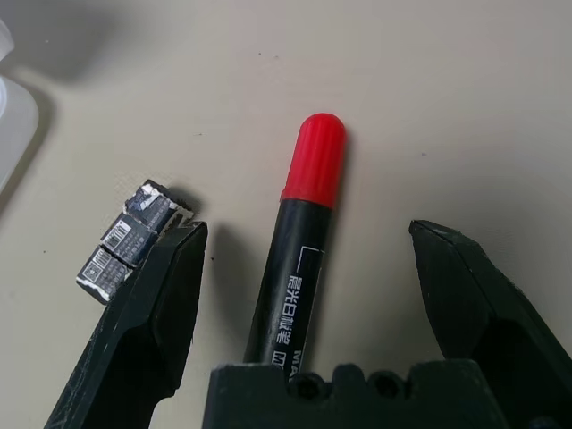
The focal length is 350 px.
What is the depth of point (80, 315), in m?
0.13
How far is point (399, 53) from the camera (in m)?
0.12
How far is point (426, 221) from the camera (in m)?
0.11
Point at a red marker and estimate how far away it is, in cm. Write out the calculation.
Location: (281, 321)
Edges: (272, 237), (324, 248)
Apparent size = sqrt((324 - 272)**2 + (248 - 237)**2) = 53 px
Physical size ~ 1.7 cm
Distance = focal length * physical size / apparent size = 350 * 1.7 / 53 = 11.2 cm
